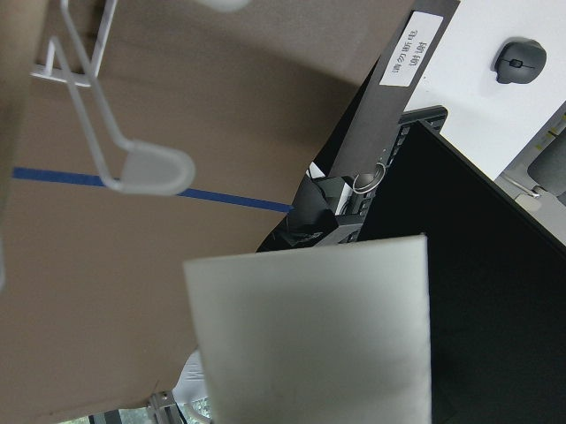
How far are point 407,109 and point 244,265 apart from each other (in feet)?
1.847

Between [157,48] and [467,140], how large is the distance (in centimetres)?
65.5

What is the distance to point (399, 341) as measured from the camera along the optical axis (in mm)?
118

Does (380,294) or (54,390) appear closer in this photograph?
(380,294)

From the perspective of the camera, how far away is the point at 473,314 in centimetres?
38.3

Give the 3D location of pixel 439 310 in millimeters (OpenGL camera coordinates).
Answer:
(160, -103, -421)

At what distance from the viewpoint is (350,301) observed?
4.43 inches

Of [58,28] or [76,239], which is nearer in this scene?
[58,28]

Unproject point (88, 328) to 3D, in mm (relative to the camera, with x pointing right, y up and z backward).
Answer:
(-207, -125, -433)

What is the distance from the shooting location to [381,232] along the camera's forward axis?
487 millimetres

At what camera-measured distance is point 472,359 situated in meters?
0.391

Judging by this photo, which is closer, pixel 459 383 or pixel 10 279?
pixel 10 279

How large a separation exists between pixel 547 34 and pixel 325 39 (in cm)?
53.3

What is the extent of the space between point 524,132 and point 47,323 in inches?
36.07

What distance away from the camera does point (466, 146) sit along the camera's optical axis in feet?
2.564

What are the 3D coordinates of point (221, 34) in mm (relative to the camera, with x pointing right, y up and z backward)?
(-44, 124, -287)

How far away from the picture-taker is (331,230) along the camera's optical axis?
61.5 cm

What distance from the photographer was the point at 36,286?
14.23 inches

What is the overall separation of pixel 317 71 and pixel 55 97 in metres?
0.203

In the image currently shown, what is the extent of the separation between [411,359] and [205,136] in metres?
0.264

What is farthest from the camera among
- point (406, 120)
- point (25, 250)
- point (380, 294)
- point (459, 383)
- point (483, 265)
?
point (406, 120)

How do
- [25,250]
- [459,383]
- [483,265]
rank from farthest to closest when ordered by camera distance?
[459,383], [483,265], [25,250]

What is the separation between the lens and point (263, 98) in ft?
1.123
